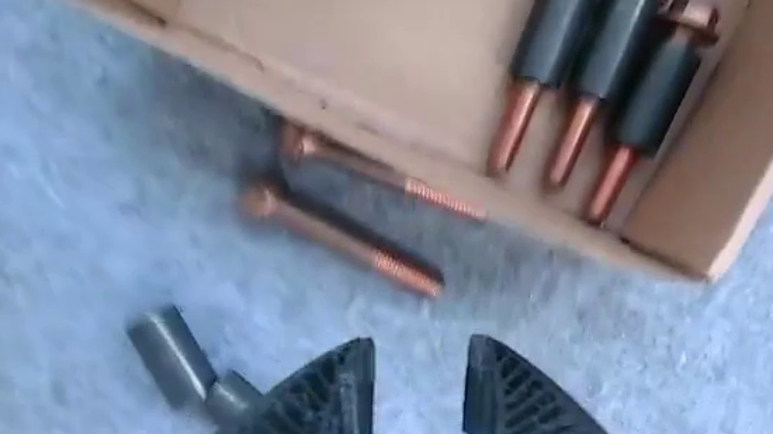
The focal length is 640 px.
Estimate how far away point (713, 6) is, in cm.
19.5
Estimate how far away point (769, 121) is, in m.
0.17
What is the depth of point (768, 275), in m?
0.23
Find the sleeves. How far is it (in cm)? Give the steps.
Location: (183, 363)
Opposite edges: (147, 314), (202, 404)
Size in the image = √((202 - 147)² + (404 - 314)²) = 105 px
Physical size ≈ 3.7 cm
Distance = focal length × physical size / size in the image = 640 × 3.7 / 105 = 22.6 cm
